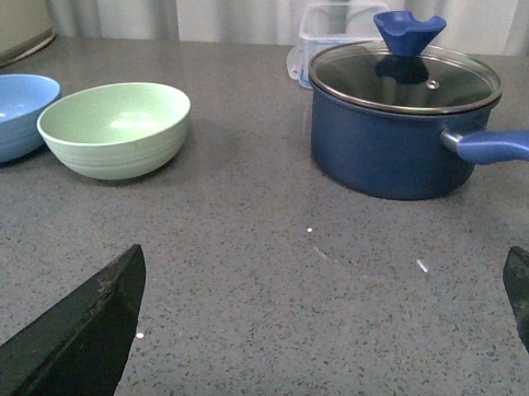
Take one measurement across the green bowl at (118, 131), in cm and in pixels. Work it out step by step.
Physical size: about 12.7 cm
Opposite edges: (39, 131), (186, 131)
Apparent size = 186 - 39 = 147 px
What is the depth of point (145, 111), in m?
0.472
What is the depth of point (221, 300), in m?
0.288
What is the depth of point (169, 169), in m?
0.425
